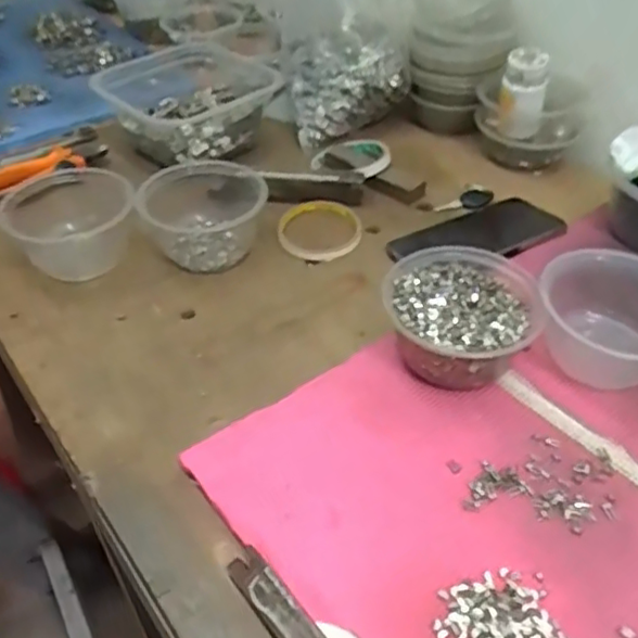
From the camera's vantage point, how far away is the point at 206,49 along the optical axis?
0.827m

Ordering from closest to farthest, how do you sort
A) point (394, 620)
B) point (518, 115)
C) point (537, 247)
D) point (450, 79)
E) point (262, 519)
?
point (394, 620) → point (262, 519) → point (537, 247) → point (518, 115) → point (450, 79)

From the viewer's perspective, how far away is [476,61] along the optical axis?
759 millimetres

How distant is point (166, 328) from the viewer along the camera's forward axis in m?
0.560

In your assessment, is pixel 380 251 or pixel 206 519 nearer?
pixel 206 519

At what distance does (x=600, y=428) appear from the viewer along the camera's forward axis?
47.1 cm

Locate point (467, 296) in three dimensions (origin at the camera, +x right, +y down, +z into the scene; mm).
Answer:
(115, -17, 516)

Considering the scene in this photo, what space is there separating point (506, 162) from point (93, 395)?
0.494 meters

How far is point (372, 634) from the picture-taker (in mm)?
365

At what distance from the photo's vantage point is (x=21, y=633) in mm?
1093

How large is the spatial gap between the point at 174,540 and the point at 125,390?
13.4cm

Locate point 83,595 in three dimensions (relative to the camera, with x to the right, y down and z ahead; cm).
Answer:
(-37.7, 44.2, 106.8)

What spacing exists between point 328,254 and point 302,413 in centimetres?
20.2

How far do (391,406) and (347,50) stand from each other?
47.1cm

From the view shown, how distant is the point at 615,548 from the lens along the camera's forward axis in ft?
1.325

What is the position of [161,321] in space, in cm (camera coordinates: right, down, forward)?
(-13.3, 0.2, 56.3)

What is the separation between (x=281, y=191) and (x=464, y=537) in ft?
1.335

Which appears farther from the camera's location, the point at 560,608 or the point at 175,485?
the point at 175,485

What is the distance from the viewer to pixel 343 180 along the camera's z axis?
0.674 metres

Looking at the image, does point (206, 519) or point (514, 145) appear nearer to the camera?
point (206, 519)

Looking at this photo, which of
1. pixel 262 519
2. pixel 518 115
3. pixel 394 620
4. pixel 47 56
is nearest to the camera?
pixel 394 620

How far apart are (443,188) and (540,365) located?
27.5cm

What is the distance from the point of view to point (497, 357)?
1.503 feet
